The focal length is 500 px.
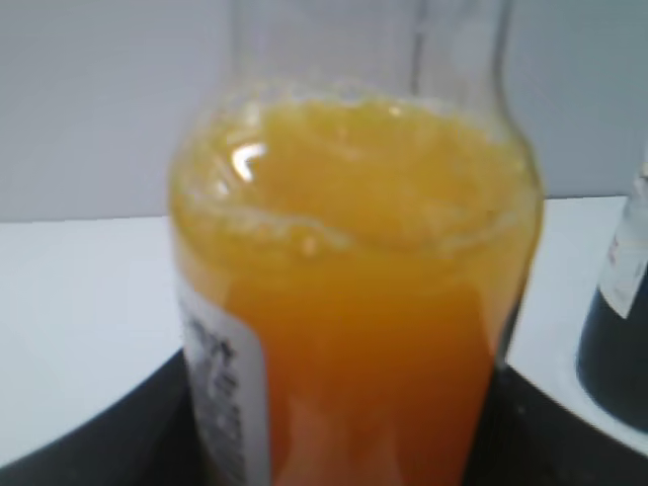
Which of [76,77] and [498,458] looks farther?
[76,77]

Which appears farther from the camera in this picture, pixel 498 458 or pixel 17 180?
pixel 17 180

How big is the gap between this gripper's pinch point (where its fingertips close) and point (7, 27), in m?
0.29

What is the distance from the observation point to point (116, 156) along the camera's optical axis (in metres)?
0.35

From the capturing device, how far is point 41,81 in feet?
1.02

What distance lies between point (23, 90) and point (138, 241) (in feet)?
0.38

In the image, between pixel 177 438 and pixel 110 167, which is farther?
pixel 110 167

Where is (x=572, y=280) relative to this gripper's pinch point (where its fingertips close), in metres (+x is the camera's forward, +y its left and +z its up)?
(0.190, -0.150, 0.000)

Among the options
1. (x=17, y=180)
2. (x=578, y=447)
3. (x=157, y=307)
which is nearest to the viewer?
(x=578, y=447)

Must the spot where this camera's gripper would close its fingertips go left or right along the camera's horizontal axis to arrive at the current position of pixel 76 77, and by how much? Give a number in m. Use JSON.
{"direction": "left", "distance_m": 0.159}

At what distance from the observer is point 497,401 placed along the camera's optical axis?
0.274 feet

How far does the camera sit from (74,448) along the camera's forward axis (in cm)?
7.1

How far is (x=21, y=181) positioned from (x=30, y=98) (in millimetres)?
64

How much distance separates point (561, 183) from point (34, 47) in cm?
37.4

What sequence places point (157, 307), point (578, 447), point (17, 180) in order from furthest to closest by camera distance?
point (17, 180), point (157, 307), point (578, 447)

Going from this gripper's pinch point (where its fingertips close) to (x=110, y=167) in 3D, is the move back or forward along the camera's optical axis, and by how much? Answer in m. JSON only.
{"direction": "forward", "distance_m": 0.234}

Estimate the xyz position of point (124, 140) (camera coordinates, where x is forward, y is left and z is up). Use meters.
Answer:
(0.344, 0.140, 0.061)

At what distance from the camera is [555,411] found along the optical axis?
0.08 m

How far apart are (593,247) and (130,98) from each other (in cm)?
32.5

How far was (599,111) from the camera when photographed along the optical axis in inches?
14.01

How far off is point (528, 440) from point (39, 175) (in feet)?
1.20

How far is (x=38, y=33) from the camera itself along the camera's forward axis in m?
0.29

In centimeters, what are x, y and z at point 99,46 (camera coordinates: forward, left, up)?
(30.2, 13.7, 11.0)

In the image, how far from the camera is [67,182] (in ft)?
1.17

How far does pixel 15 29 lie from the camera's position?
0.29 meters

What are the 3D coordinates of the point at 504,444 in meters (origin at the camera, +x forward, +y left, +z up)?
(0.078, -0.028, -0.034)

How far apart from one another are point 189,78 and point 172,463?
0.29 meters
